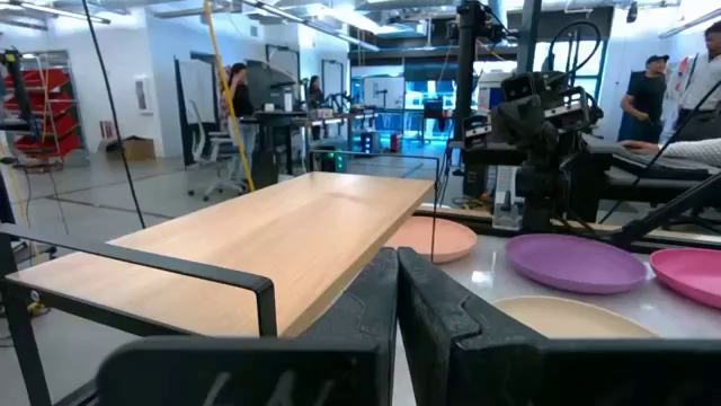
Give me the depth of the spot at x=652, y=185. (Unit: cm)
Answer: 98.8 cm
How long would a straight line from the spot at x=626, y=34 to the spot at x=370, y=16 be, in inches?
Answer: 128.8 in
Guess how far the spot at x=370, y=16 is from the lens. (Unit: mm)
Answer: 5119 mm
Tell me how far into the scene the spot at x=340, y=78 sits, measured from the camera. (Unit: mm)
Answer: 5125 mm
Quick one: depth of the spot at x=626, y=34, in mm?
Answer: 4440 mm
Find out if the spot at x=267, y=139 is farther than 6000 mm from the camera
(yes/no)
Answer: No
